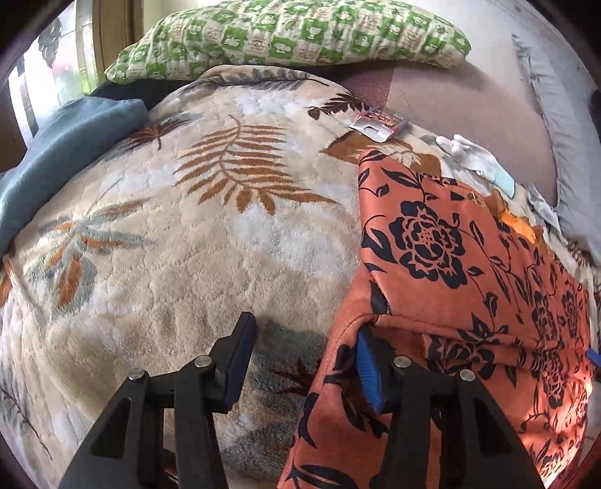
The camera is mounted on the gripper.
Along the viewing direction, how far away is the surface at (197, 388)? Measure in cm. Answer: Around 6cm
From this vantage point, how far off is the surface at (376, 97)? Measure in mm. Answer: Around 326mm
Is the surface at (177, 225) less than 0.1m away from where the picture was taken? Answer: No
